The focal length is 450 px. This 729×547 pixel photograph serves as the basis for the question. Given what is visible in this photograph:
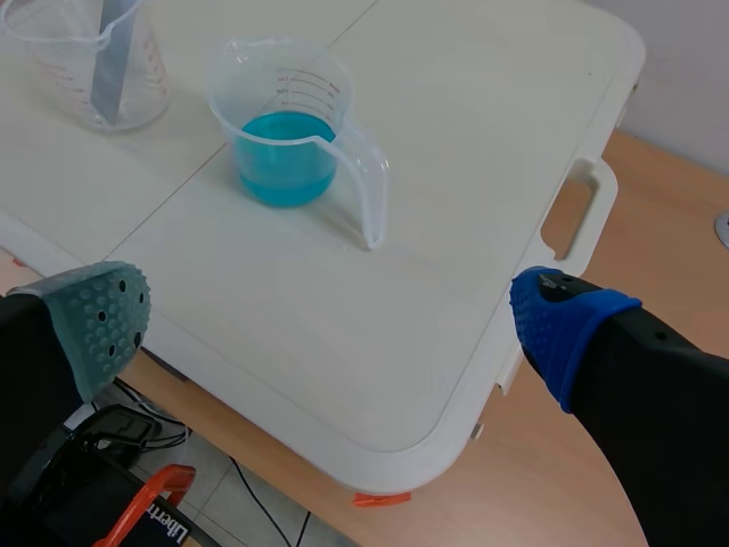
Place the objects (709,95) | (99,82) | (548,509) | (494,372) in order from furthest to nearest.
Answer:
(709,95) > (548,509) > (99,82) > (494,372)

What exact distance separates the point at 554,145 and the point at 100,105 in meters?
0.379

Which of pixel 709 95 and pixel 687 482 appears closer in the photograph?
pixel 687 482

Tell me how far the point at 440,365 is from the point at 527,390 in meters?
0.261

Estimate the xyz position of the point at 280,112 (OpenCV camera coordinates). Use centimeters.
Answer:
(-6.9, -12.2, 34.2)

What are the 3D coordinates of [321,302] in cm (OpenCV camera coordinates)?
(-3.4, 2.2, 31.3)

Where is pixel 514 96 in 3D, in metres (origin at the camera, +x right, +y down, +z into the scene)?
(0.134, -0.163, 0.414)

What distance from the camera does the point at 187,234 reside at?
1.073ft

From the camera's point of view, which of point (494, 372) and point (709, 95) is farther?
point (709, 95)

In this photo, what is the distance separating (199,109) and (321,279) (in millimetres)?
190

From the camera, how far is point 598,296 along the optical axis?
8.8 centimetres

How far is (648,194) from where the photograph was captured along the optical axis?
62.2 cm

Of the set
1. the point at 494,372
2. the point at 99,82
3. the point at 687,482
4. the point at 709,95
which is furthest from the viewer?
the point at 709,95

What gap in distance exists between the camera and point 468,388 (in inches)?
11.66

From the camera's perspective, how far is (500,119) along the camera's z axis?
40.0cm

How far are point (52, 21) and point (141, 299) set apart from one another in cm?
36.0

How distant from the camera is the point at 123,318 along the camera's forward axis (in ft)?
0.324

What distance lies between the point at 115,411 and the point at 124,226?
29.2 centimetres

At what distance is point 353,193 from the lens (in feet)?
1.158

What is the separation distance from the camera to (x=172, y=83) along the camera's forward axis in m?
0.388

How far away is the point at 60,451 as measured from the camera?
440 millimetres

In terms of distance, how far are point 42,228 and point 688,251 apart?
2.348ft

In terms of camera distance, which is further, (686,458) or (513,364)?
(513,364)
